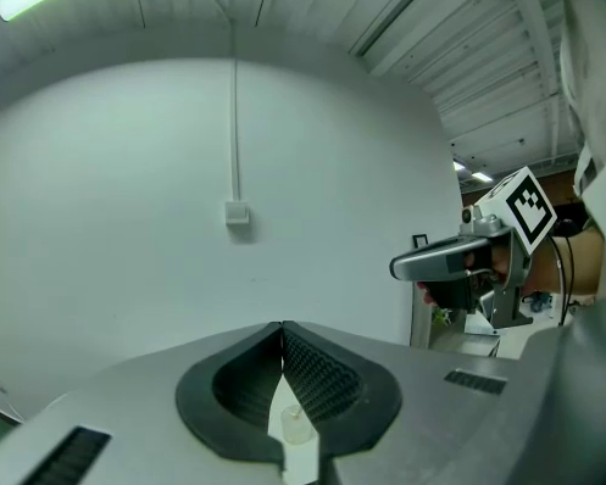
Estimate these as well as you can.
**Question:** How much distance separates the camera from the white wall located at x=134, y=218?
**Answer:** Approximately 20.1 inches.

**Question:** How much distance separates the camera from the spot at pixel x=140, y=238?
**Answer:** Approximately 20.5 inches.

**Question:** How much distance separates the camera from the spot at pixel x=198, y=126?
**Answer:** Approximately 23.7 inches.

**Question:** How much distance separates the camera from the spot at pixel x=189, y=74?
**Answer:** Approximately 22.5 inches.

**Question:** How much distance separates the camera from the spot at pixel x=178, y=302?
**Answer:** Approximately 22.5 inches.

